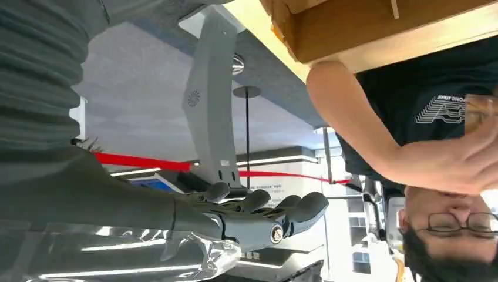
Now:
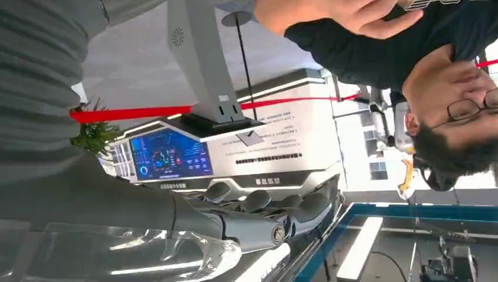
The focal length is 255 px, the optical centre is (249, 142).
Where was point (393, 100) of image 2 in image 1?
[385, 193]
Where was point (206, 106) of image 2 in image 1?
[206, 168]
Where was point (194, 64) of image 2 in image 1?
[202, 126]
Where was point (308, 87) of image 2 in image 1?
[301, 164]
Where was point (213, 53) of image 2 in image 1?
[223, 119]
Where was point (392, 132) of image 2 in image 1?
[383, 225]
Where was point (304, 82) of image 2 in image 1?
[298, 159]
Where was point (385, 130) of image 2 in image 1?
[376, 222]
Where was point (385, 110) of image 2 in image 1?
[378, 202]
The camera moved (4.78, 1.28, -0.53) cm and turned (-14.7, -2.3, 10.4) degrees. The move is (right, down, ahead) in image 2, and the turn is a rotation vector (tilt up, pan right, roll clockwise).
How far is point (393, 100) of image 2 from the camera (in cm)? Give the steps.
In image 1: (385, 193)
Lens distortion: small
Corrected for the turn = (385, 193) rotated by (14.7, 2.3, -10.4) degrees = (399, 101)
Parallax in x = 399 - 393 = 6 px, too small to triangulate
Estimated depth ≈ 176.5 cm
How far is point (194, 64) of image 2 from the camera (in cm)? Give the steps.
In image 1: (202, 126)
Lens distortion: small
Corrected for the turn = (202, 126) rotated by (14.7, 2.3, -10.4) degrees = (202, 67)
Parallax in x = 202 - 194 = 8 px, too small to triangulate
Estimated depth ≈ 128.0 cm
